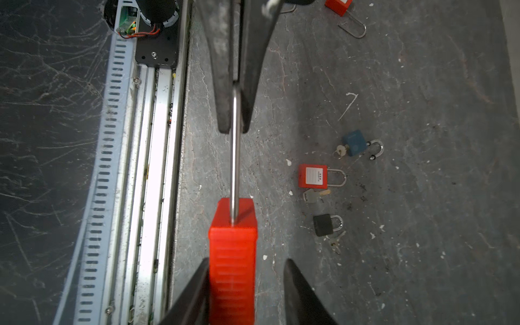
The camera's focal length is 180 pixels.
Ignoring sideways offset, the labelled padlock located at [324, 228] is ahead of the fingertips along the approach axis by 17 centimeters.
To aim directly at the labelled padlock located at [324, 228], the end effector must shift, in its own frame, down.
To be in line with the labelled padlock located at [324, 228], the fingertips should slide 13 centimeters right.
